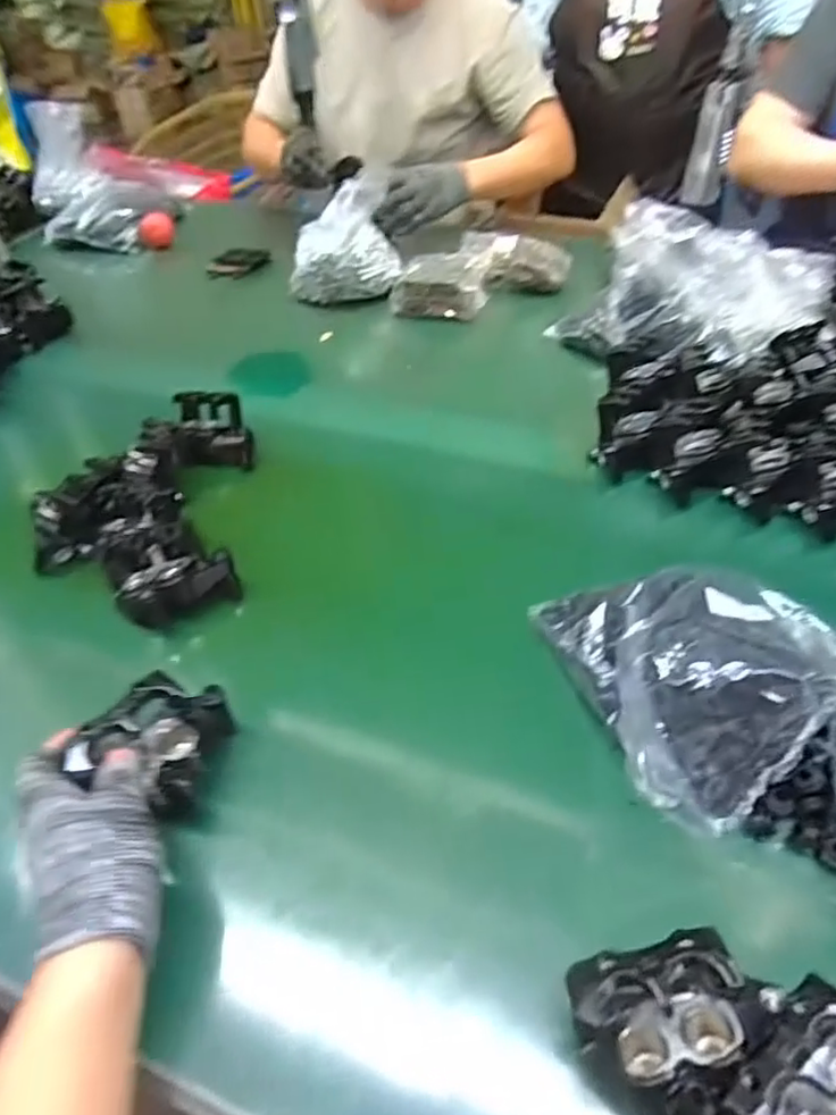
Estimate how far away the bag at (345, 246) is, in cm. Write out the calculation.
Edges: (363, 168), (363, 301)
Real span ≈ 19.8 cm
Apparent span = 301 - 168 = 133 px
Focal length ≈ 690 px
Depth = focal length · real span / apparent span = 690 · 19.8 / 133 = 102.7 cm
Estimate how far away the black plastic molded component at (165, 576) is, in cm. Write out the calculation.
Edges: (106, 576), (239, 576)
Real span ≈ 11.4 cm
Apparent span = 239 - 106 = 133 px
Depth = focal length · real span / apparent span = 690 · 11.4 / 133 = 59.1 cm
